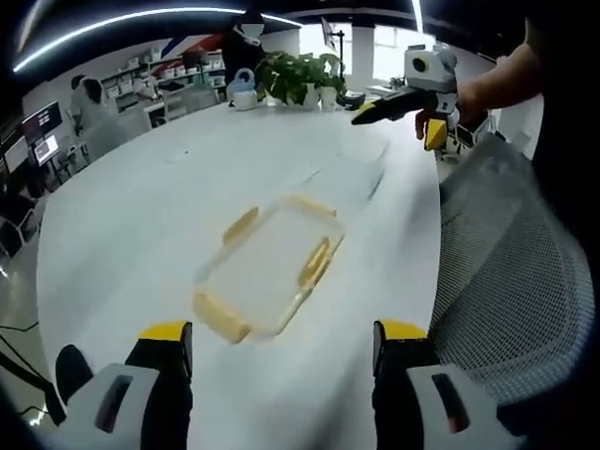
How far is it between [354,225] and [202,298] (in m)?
0.204

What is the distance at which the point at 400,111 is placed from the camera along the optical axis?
0.270 metres

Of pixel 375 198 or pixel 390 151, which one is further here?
pixel 390 151

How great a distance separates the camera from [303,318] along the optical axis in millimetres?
181

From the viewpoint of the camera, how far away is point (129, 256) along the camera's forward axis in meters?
0.222

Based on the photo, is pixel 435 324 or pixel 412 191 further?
pixel 412 191

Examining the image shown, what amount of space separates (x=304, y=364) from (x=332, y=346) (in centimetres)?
2.9

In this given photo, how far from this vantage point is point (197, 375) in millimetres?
131

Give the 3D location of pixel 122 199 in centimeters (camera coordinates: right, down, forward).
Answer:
(-37.8, -5.6, 33.0)

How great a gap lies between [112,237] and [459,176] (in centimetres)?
66.1

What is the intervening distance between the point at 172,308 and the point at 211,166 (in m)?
0.321

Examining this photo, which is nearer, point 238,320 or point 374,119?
point 238,320

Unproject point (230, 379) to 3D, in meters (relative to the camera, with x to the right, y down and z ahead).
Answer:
(-0.056, 0.129, 0.133)

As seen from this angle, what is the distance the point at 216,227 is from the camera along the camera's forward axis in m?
0.268

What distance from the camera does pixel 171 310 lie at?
17.5 centimetres

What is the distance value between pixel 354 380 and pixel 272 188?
0.293m

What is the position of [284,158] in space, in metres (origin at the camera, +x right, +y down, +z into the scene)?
(-0.032, -0.139, 0.427)

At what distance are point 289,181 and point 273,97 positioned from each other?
0.705 m

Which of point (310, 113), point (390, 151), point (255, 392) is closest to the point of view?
point (255, 392)

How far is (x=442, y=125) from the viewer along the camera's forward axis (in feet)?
0.602

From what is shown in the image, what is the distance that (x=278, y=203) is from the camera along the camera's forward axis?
12.17 inches

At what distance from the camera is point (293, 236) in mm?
259

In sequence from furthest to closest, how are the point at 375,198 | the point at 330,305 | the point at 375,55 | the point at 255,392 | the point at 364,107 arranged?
the point at 375,55 > the point at 375,198 > the point at 364,107 > the point at 330,305 > the point at 255,392
